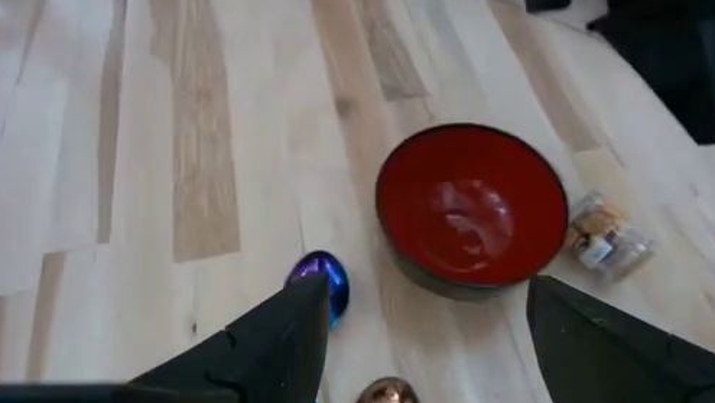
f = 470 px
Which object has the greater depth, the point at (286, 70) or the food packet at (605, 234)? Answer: the point at (286, 70)
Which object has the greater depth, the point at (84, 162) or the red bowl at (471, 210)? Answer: the point at (84, 162)
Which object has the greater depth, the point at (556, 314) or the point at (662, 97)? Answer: the point at (662, 97)
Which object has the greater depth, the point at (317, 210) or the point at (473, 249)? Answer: the point at (317, 210)
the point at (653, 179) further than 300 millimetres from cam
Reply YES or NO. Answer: YES
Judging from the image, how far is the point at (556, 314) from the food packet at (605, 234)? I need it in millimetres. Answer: 257 millimetres
